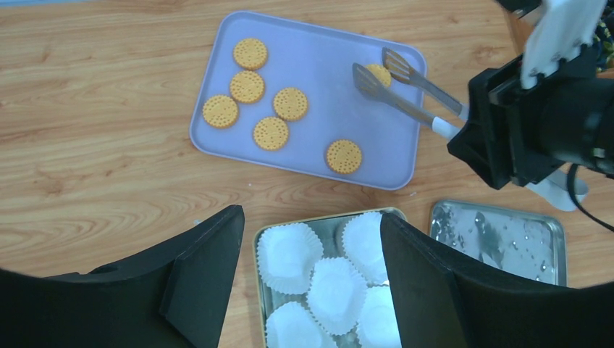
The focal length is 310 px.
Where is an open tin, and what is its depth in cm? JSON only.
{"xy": [258, 243], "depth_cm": 38.3}
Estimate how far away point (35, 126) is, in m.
0.416
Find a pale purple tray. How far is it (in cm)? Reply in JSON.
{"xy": [326, 51], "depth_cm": 46.1}
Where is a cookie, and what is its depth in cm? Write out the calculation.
Position in the image: (271, 133)
Edge pixels: (253, 133), (289, 133)
Size in the image = 289 - 253 = 36 px
True size ≈ 4.8 cm
Distance from the camera = focal length × true size / size in the image = 310 × 4.8 / 36 = 41.3 cm
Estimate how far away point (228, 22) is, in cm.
45.9
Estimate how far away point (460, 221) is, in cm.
42.4
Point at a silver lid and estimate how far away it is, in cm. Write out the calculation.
Position in the image: (499, 232)
Edge pixels: (430, 223), (565, 253)
Size in the image = √((565 - 430)² + (253 - 223)²) = 138 px
True size ≈ 19.0 cm
Distance from the camera = focal length × true size / size in the image = 310 × 19.0 / 138 = 42.7 cm
